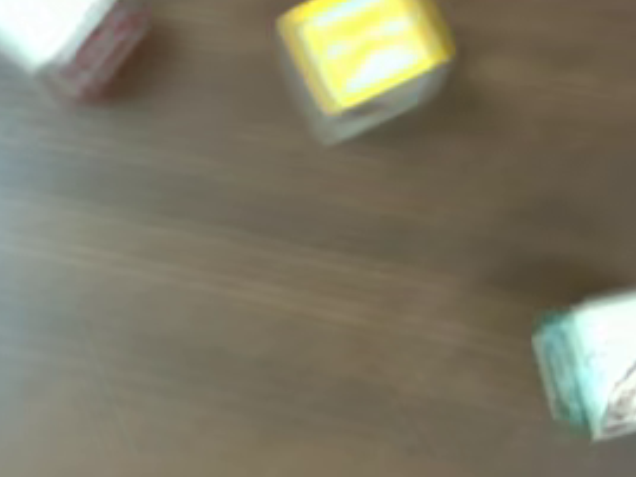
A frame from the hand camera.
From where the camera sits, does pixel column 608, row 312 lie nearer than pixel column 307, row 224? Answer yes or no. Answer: yes
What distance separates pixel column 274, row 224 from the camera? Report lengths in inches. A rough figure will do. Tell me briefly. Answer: Measured from the camera, pixel column 274, row 224 is 9 inches away.
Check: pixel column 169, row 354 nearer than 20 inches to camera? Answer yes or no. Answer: yes
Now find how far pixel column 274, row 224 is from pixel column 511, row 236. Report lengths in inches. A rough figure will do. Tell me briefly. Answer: Measured in 3D, the distance from pixel column 511, row 236 to pixel column 274, row 224 is 3 inches.
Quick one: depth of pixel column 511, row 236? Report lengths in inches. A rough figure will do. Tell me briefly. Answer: Looking through the camera, pixel column 511, row 236 is about 9 inches away.
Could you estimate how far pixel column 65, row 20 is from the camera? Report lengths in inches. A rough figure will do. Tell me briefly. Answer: In camera coordinates, pixel column 65, row 20 has a depth of 8 inches.
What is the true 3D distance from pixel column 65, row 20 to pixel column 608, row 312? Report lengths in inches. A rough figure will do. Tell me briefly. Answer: Straight-line distance, pixel column 65, row 20 to pixel column 608, row 312: 6 inches.
